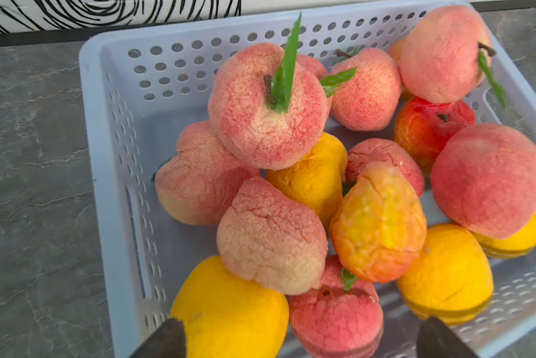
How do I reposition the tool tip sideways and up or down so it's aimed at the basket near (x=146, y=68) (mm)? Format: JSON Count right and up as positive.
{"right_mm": -117, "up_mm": 34}

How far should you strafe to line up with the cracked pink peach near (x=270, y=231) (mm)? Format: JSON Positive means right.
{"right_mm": -16}

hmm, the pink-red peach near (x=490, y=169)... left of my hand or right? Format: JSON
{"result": "right"}

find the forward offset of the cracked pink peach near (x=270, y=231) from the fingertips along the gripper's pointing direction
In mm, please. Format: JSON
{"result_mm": 70}

